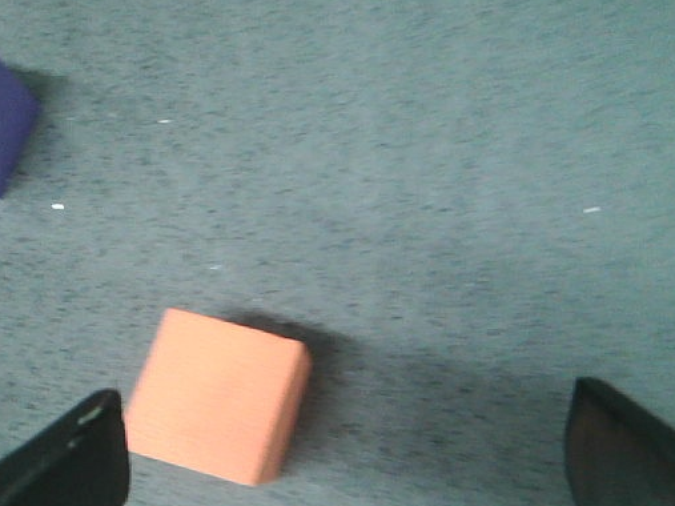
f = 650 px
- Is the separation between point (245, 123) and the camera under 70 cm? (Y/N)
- Y.
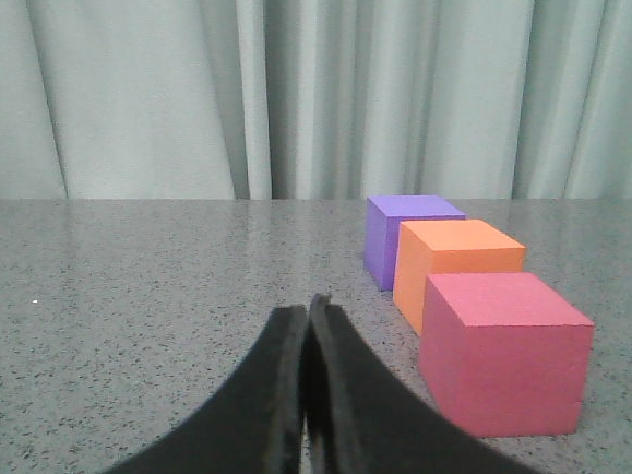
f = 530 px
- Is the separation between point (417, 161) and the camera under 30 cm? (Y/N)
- N.
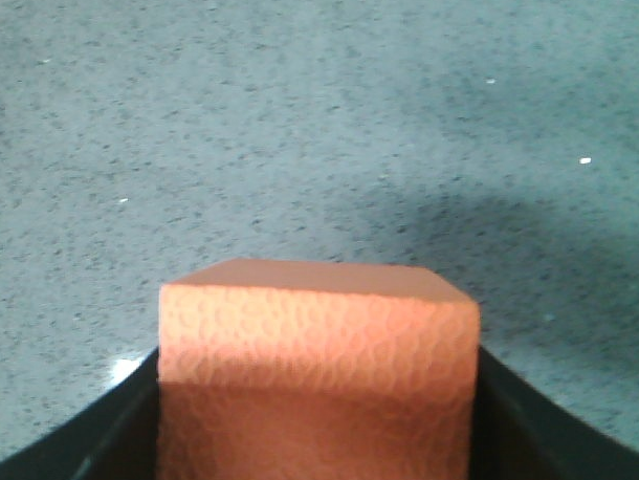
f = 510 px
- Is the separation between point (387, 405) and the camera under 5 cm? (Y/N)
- N.
